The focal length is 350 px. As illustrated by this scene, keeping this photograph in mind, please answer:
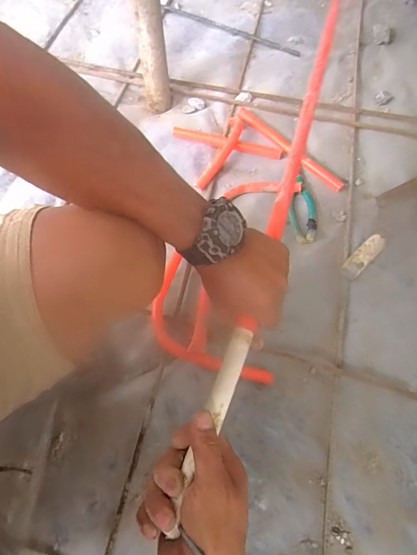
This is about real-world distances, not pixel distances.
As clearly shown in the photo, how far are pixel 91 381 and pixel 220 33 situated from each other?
3.346 feet

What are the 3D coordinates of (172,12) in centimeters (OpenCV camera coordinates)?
(-11.0, -81.6, 109.1)

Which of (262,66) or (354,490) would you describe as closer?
(354,490)

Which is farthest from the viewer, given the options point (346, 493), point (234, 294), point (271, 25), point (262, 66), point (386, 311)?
point (271, 25)

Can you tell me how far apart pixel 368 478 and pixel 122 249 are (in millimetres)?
512

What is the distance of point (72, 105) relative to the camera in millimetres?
236

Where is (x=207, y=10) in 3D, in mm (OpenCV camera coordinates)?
(-3, -831, 1102)

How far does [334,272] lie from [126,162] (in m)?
0.49

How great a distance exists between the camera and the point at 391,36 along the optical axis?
1.03 metres

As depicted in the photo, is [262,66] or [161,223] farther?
[262,66]

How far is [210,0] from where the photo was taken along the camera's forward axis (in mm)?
1139

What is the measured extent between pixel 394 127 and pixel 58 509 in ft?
3.36

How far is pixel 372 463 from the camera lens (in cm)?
54.2

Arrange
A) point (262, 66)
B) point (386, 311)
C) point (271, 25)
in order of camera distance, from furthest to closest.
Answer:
point (271, 25) > point (262, 66) > point (386, 311)

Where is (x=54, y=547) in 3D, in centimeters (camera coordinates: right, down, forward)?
(-21.9, 38.3, 50.3)

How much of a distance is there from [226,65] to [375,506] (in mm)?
1025

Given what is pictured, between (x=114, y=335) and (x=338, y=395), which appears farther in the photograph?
(x=114, y=335)

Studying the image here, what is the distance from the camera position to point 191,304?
2.256 ft

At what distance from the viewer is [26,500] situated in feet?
1.73

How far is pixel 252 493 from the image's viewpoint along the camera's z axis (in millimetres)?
519

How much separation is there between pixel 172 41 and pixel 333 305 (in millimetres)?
894

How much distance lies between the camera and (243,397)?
580mm

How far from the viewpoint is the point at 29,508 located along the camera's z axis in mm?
523
